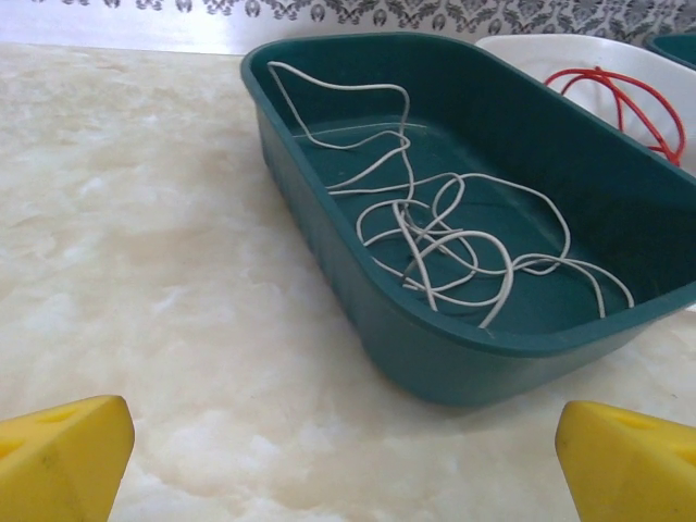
[request] sideways offset the teal tray at (482,116) vs gripper
[reply] 3.7 inches to the right
[request] Along the approach axis, how far is the teal tray at (482,116) ahead of the jaws?
[reply] Around 9.2 inches
[request] Need the vertical delta between the gripper's pointing axis and the teal tray at (482,116) in end-effector coordinates.
[reply] 1.4 inches up
